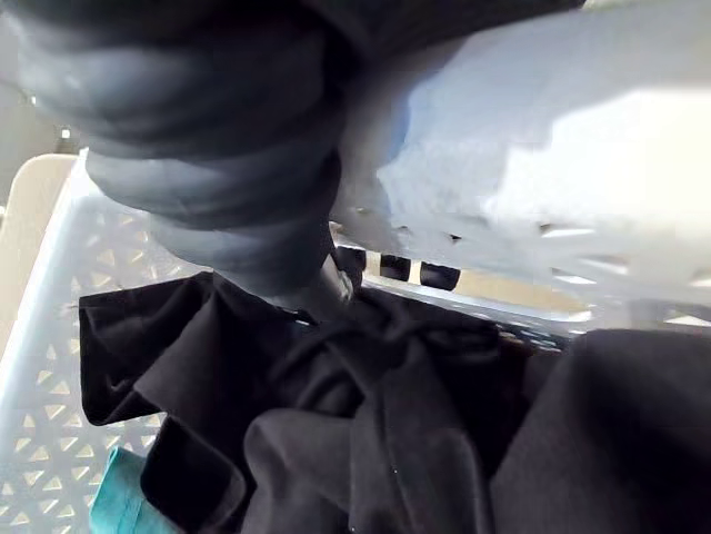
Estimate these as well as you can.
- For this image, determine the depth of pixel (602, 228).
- It's 2.0 in away.
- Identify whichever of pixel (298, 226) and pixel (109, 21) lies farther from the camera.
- Pixel (298, 226).
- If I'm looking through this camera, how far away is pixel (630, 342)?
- It's about 2.7 in away.
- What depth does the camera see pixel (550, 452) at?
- Somewhere near 2.6 in.
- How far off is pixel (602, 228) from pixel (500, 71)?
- That's roughly 1.1 in.
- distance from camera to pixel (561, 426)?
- That's 2.6 in.
